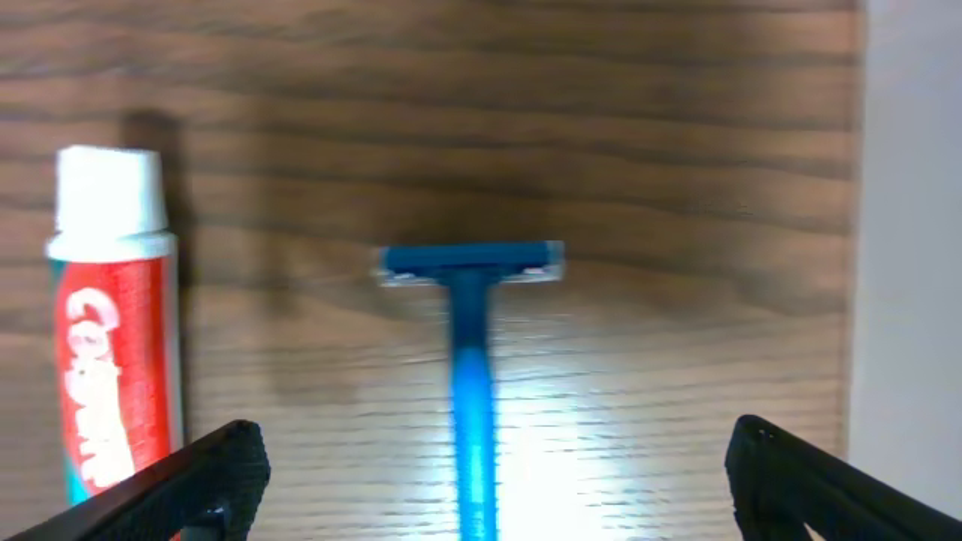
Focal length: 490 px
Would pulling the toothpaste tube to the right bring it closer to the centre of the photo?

Yes

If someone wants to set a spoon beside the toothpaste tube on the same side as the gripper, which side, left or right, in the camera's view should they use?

Right

